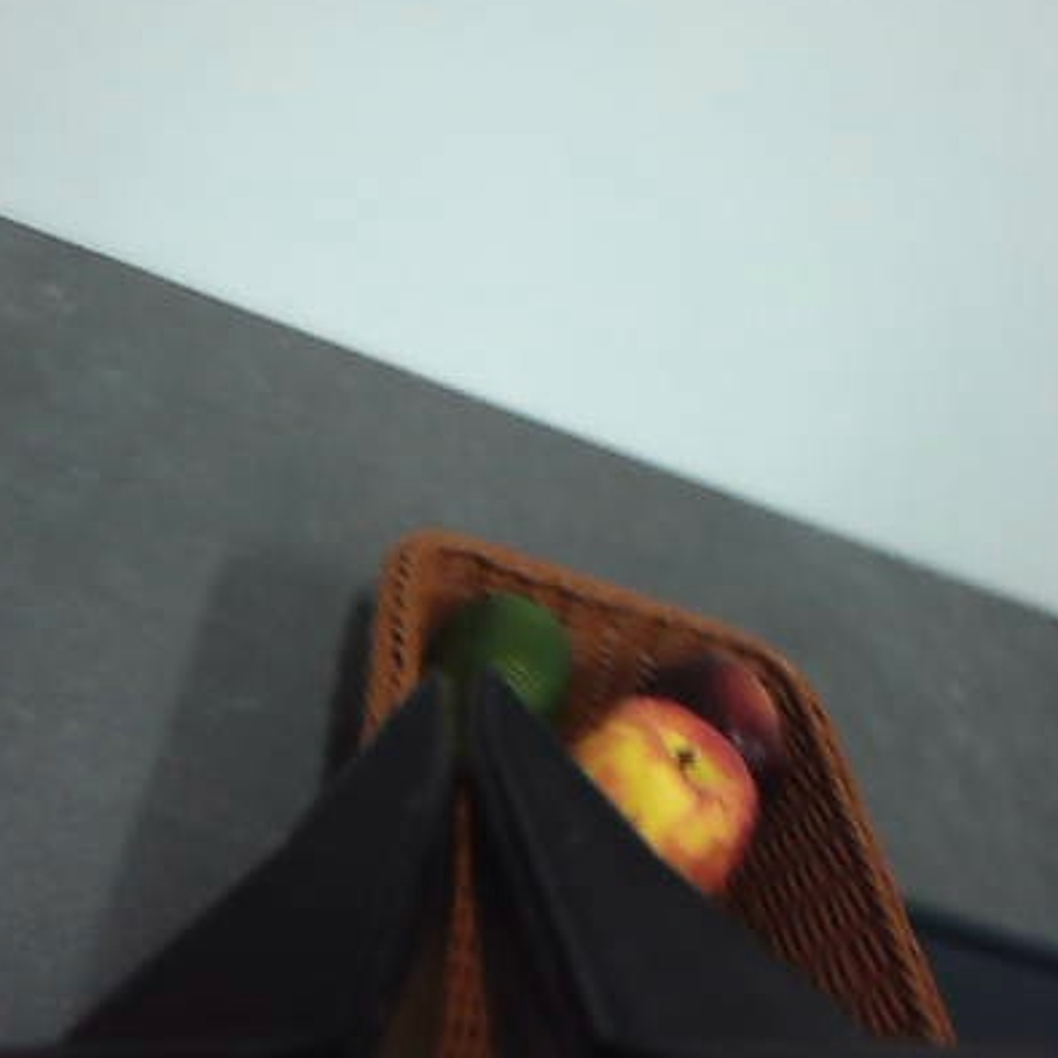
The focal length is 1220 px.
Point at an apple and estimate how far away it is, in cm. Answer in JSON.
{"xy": [672, 785], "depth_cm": 39.8}
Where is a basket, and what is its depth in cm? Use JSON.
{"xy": [806, 871], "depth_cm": 44.6}
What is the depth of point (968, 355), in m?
0.79
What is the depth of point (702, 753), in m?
0.42
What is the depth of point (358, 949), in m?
0.08
